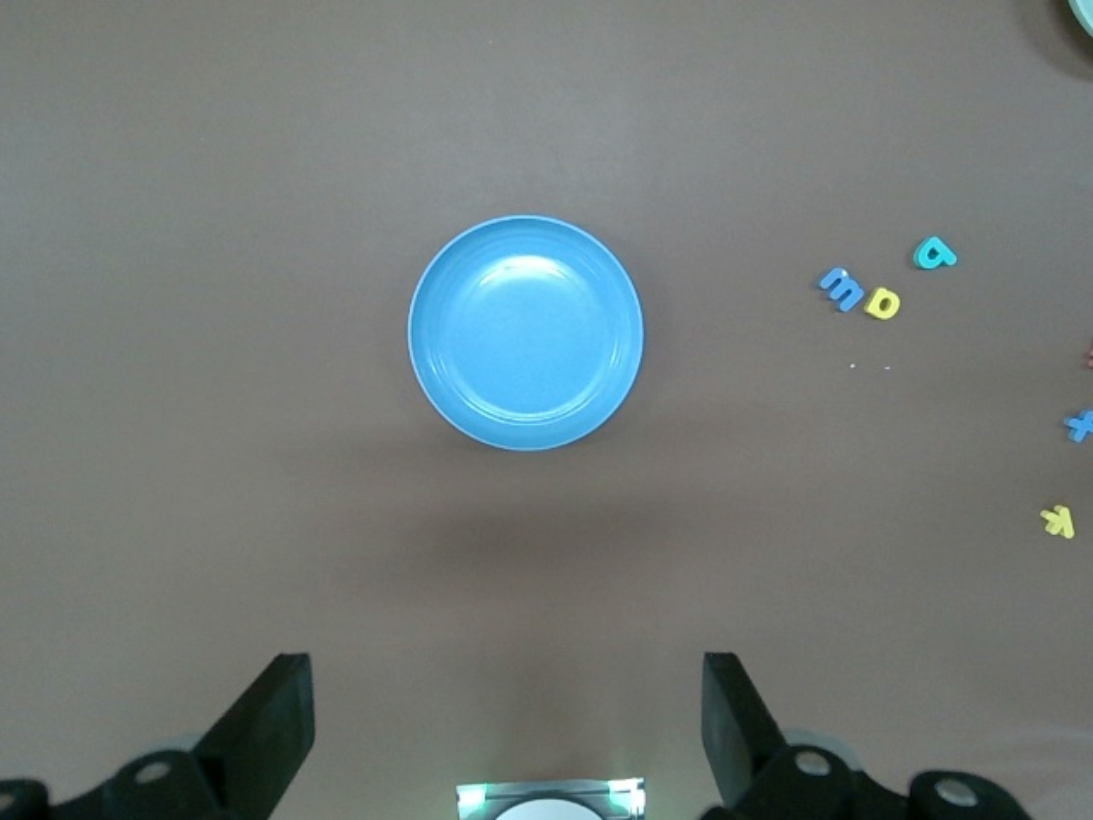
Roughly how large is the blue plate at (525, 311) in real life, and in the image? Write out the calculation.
Actual size ≈ 19.7 cm
Edges: (526, 216), (526, 450)
Size in the image = 450 - 216 = 234 px
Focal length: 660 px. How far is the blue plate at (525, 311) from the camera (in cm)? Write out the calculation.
Distance = focal length · actual size / size in the image = 660 · 19.7 / 234 = 55.6 cm
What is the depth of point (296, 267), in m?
0.568
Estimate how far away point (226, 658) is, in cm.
64.4
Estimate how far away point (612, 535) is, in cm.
62.4
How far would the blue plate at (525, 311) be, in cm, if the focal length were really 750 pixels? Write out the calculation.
Distance = focal length · actual size / size in the image = 750 · 19.7 / 234 = 63.1 cm
